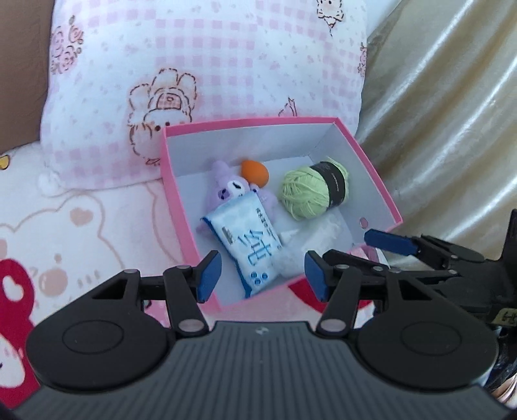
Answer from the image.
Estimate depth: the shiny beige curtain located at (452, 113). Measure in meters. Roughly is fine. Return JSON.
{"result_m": 0.43}

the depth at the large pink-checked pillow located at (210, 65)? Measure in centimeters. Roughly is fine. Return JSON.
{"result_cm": 29}

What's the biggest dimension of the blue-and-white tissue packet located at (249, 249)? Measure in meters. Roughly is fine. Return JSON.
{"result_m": 0.11}

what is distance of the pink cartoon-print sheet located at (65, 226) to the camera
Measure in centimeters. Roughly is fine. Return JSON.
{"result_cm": 24}

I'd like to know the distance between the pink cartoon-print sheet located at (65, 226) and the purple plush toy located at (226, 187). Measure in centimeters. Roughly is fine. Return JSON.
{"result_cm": 23}

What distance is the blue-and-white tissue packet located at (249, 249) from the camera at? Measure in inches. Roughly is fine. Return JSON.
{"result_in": 11}

